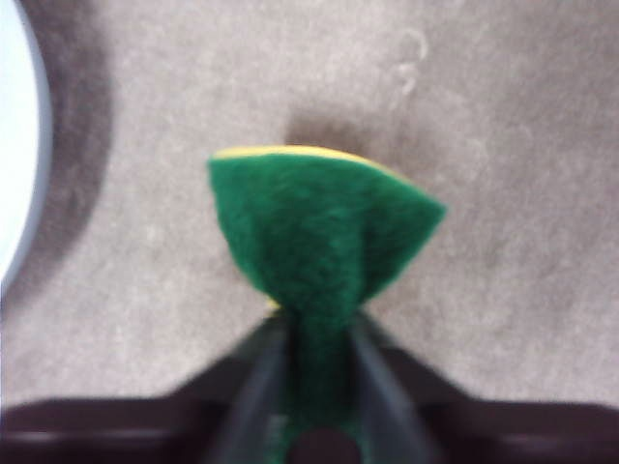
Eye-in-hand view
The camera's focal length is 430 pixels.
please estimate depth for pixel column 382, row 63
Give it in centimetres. 15.9 centimetres.
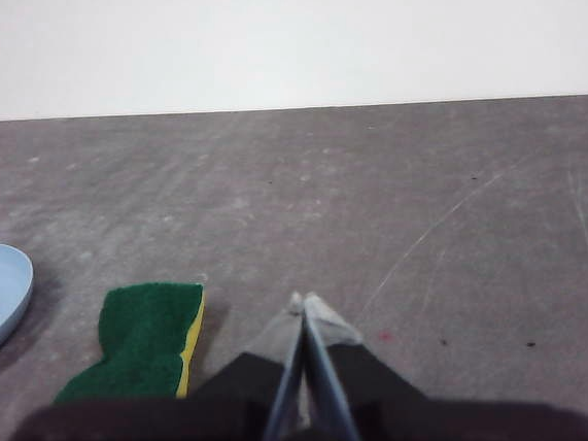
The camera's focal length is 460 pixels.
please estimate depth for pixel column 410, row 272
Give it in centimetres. 36.8 centimetres.
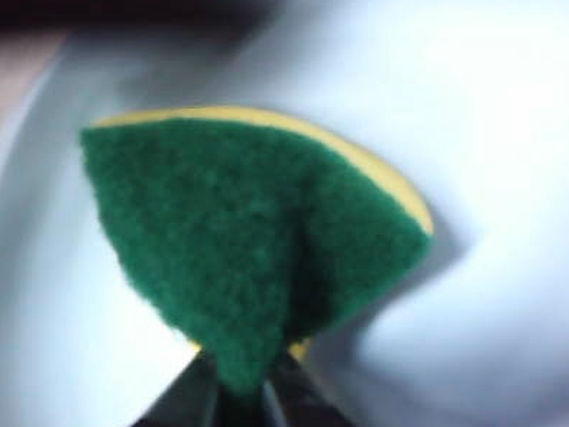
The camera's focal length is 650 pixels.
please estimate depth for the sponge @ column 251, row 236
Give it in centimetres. 12.8 centimetres.
